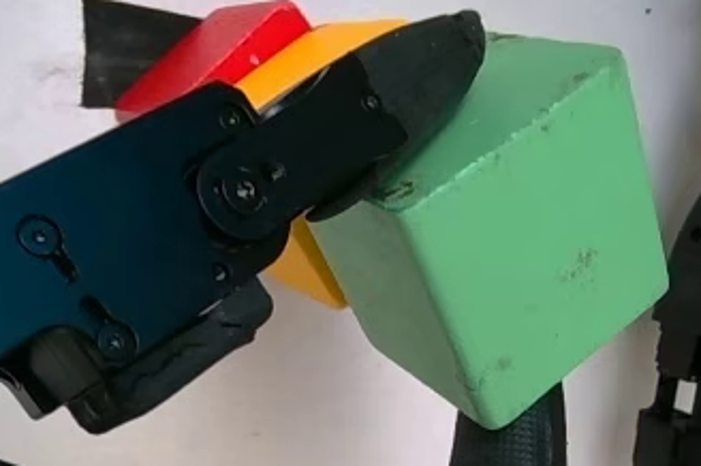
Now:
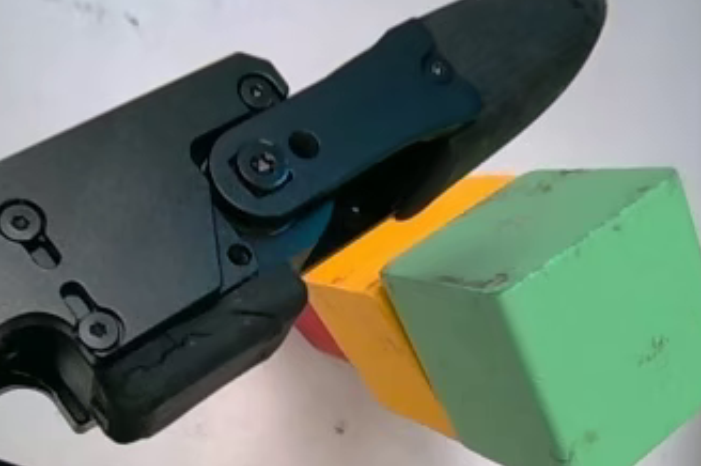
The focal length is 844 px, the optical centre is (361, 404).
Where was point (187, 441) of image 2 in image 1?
hidden
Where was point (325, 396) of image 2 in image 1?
hidden
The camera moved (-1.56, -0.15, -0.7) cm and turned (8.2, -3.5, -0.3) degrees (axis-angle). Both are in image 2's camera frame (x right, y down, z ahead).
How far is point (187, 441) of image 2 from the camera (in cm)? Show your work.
Match in image 1: hidden, so can't triangulate
Depth ≈ 26.4 cm
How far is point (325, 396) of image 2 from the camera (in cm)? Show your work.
Match in image 1: hidden, so can't triangulate
Depth ≈ 28.1 cm
